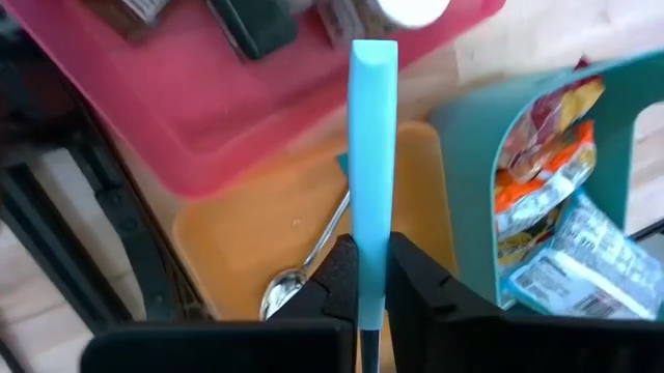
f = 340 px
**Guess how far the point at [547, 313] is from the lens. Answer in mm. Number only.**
303

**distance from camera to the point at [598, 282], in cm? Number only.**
28.4

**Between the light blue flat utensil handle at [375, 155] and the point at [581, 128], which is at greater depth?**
point at [581, 128]

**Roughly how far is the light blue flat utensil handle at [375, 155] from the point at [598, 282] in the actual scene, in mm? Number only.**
304

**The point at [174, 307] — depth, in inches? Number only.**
9.3

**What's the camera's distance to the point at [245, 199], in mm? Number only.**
282

